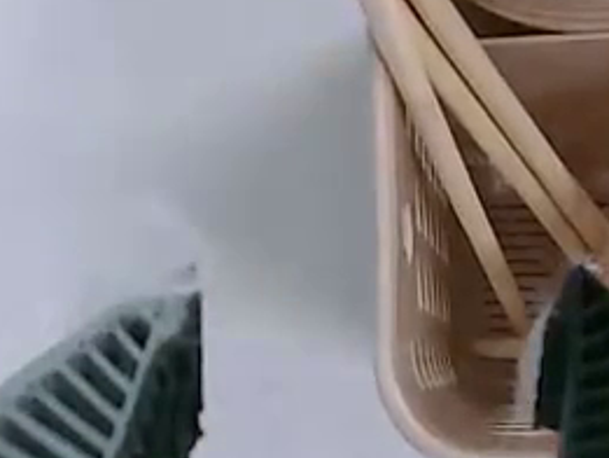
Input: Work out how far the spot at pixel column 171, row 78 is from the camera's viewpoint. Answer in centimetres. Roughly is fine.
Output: 36
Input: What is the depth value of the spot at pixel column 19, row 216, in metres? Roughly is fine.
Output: 0.36
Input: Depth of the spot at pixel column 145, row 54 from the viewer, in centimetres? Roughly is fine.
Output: 36
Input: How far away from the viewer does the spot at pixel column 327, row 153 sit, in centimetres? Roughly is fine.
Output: 34
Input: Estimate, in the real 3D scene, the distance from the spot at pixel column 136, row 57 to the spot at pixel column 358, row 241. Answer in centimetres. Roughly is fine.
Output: 10
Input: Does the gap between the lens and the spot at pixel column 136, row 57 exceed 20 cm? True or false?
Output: true
